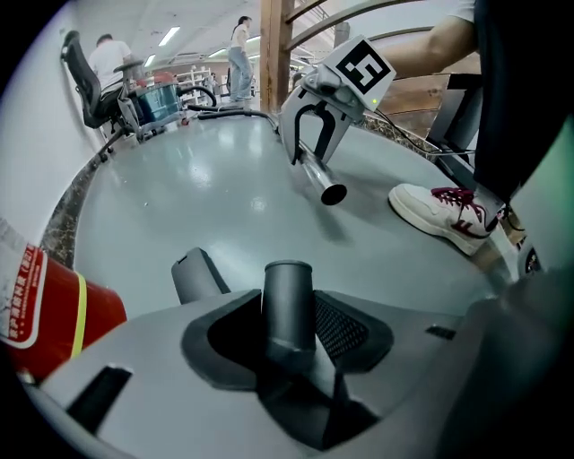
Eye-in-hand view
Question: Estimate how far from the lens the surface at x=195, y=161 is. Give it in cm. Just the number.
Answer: 32

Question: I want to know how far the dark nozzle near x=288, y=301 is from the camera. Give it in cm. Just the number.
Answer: 9

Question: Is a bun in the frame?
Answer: no

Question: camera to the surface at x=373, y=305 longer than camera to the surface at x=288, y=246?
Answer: no

